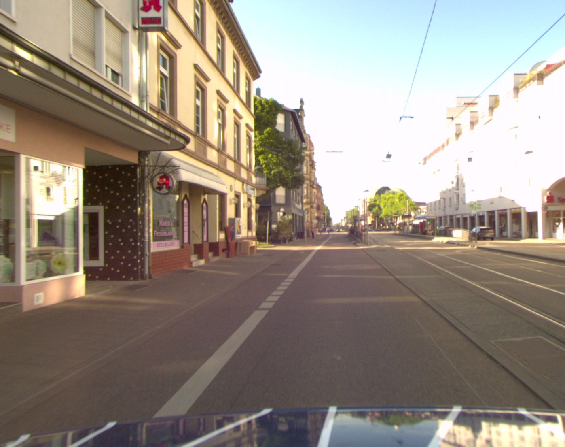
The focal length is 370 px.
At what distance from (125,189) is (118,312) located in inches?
159

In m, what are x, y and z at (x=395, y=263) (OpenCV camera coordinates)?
(4.91, 1.71, 15.18)

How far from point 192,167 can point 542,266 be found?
14258mm

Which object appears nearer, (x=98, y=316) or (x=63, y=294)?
(x=98, y=316)

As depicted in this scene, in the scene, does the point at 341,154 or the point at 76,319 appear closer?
the point at 76,319

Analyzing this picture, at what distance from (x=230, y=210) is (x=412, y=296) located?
1246 cm

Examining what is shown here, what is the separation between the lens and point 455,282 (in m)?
10.5

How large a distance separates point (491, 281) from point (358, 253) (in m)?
11.7

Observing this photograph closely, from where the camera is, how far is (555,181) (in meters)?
31.6

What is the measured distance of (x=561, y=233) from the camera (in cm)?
3435

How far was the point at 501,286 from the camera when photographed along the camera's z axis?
9334mm

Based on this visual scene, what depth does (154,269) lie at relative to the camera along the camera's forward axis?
448 inches

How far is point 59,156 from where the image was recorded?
309 inches

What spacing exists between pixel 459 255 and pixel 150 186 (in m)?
16.4

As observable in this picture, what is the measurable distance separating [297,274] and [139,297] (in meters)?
5.36

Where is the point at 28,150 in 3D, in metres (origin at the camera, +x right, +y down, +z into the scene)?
(-4.36, -1.28, 7.16)

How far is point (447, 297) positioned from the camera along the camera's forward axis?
7756 millimetres

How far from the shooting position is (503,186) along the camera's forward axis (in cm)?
4113

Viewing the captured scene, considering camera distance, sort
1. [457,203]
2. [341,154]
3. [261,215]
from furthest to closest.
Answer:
[457,203] → [261,215] → [341,154]

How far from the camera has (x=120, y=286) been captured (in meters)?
10.6

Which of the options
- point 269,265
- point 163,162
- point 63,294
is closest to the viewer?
point 63,294

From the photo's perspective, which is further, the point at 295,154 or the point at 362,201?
the point at 362,201

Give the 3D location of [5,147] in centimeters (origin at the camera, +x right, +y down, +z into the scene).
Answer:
(-441, -124, 669)
